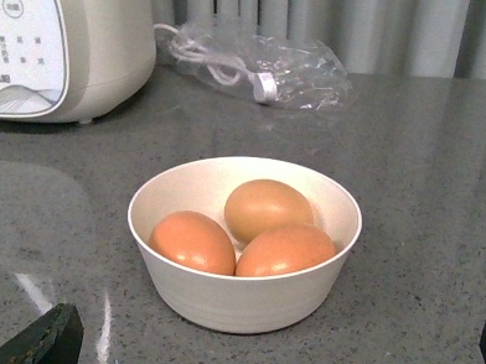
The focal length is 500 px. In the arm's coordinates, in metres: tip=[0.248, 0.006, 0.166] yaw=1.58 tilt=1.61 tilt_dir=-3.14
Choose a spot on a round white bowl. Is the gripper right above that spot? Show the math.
Round white bowl: at (244, 291)
Where the gripper would land: below the image
Offset right in the image: about -0.004 m
Offset up in the image: about 0.091 m
Image right, in the arm's axes = (cos(yaw), sin(yaw)) = (cos(1.58), sin(1.58)) = (-0.009, 1.000)
Image up, in the arm's axes = (-sin(yaw), cos(yaw)) = (-1.000, -0.009)
Move = offset right * image right + offset up * image up = -0.004 * (-0.009, 1.000) + 0.091 * (-1.000, -0.009) = (-0.091, -0.005) m
Goal = tip + move = (0.248, 0.006) + (-0.091, -0.005) = (0.157, 0.001) m
Distance to move = sqrt((-0.091)^2 + (-0.005)^2) = 0.091 m
Lined up (within 0.02 m)? 0.091 >= 0.02, so no
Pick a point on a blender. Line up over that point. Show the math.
Blender: at (22, 17)
Where the gripper would land: below the image
Offset right in the image: about -0.173 m
Offset up in the image: about 0.332 m
Image right, in the arm's axes = (cos(yaw), sin(yaw)) = (cos(1.58), sin(1.58)) = (-0.009, 1.000)
Image up, in the arm's axes = (-sin(yaw), cos(yaw)) = (-1.000, -0.009)
Move = offset right * image right + offset up * image up = -0.173 * (-0.009, 1.000) + 0.332 * (-1.000, -0.009) = (-0.330, -0.176) m
Goal = tip + move = (0.248, 0.006) + (-0.330, -0.176) = (-0.082, -0.170) m
Distance to move = sqrt((-0.330)^2 + (-0.176)^2) = 0.374 m
Lined up before moving (within 0.02 m)? 0.374 >= 0.02, so no
